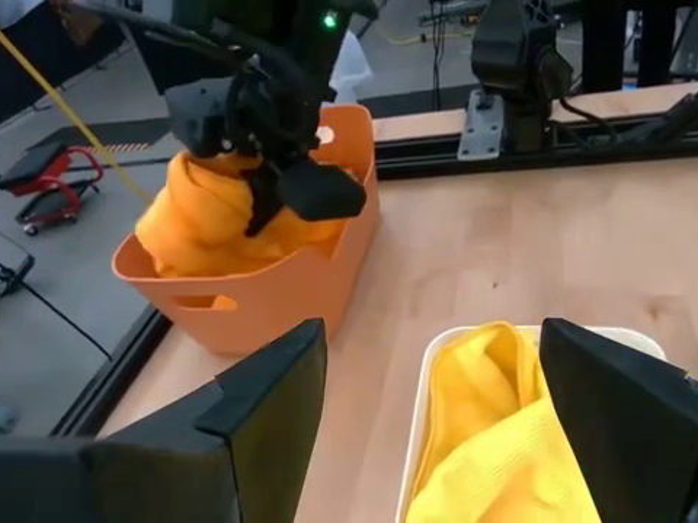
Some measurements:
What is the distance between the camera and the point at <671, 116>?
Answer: 46.7 cm
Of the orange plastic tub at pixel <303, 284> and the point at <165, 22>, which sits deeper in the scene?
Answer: the orange plastic tub at pixel <303, 284>
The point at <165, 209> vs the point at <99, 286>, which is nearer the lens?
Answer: the point at <165, 209>
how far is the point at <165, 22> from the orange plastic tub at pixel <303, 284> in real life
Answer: 19.2 cm
